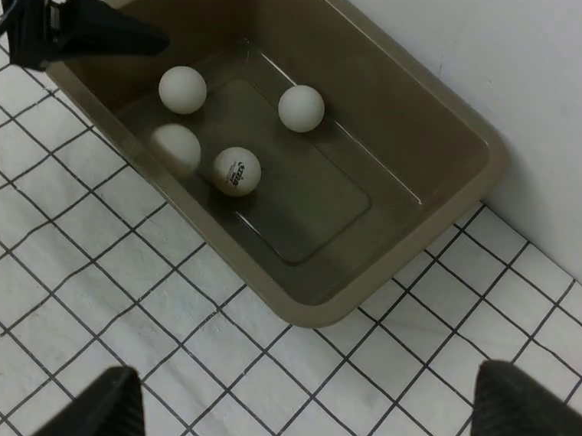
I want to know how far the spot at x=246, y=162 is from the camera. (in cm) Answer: 55.5 centimetres
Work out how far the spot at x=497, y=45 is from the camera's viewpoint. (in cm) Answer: 50.0 centimetres
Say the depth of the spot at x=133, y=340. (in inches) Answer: 19.7 inches
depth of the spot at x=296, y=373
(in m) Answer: 0.508 metres
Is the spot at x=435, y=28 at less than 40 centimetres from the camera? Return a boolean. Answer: false
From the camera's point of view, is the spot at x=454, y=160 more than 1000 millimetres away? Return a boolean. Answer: false
